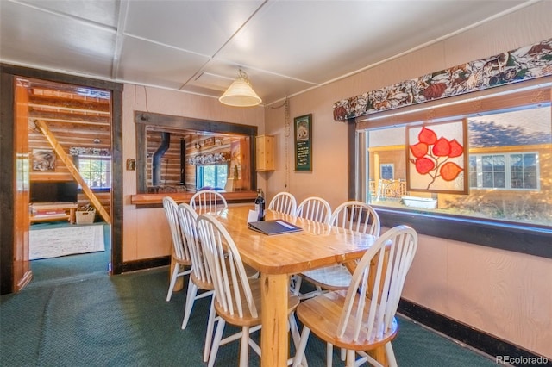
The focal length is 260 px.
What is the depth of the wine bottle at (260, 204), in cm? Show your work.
Edge pixels: (260, 188), (259, 220)
Actual size ≈ 27.6 cm
Size in the image = √((260 − 259)² + (220 − 188)²) = 32 px
Depth = focal length × actual size / size in the image = 260 × 27.6 / 32 = 224.2 cm
